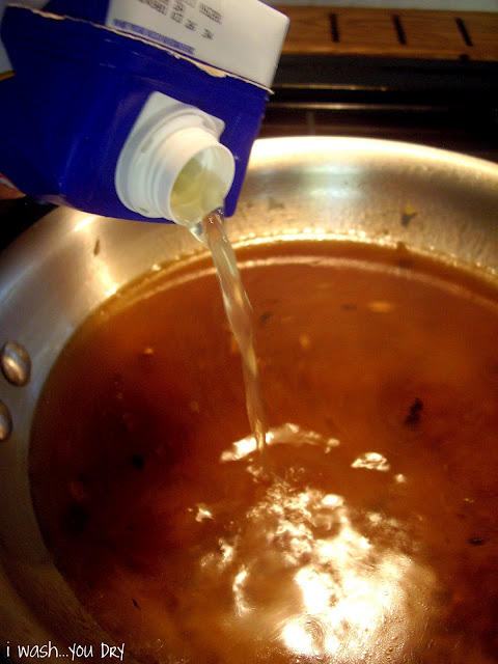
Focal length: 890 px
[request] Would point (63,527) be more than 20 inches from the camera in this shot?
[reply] nope
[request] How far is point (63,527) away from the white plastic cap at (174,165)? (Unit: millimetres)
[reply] 130 millimetres
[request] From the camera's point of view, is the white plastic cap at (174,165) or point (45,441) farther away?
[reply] point (45,441)
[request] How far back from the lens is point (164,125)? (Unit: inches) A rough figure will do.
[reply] 10 inches
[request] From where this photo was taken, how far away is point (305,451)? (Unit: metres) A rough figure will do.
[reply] 0.32 metres
